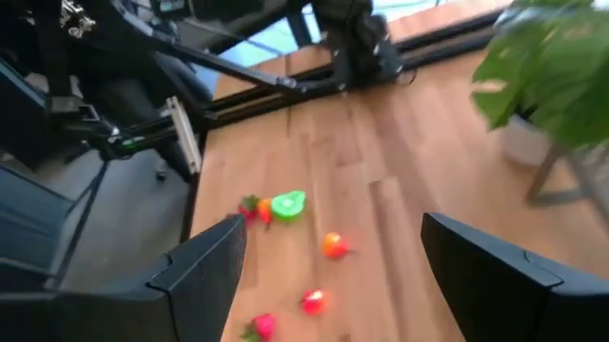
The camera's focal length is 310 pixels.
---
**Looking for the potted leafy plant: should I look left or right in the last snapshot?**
right

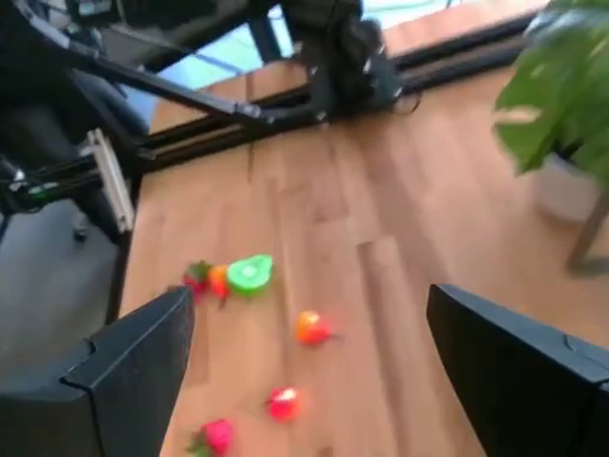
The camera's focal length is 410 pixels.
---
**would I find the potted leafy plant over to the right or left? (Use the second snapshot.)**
right

